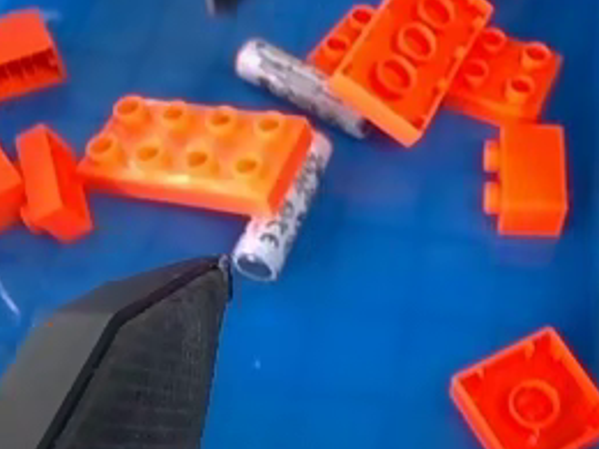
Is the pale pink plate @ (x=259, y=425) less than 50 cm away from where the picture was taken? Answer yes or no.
There isn't a pale pink plate in this view.

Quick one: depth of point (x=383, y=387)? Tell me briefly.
23.1 cm or so.

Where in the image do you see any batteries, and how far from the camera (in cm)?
(x=282, y=77), 27.5 cm

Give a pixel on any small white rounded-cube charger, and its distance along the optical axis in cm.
I don't see any small white rounded-cube charger in this image.

